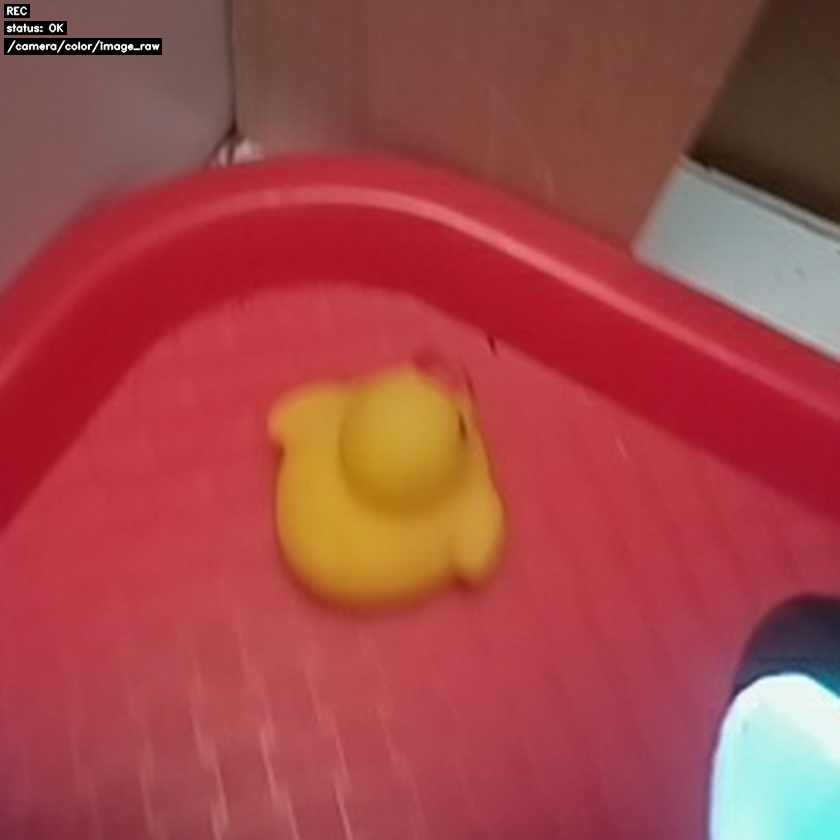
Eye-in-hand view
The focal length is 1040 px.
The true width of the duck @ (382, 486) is 1.2 in.
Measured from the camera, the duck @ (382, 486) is 5.6 in away.
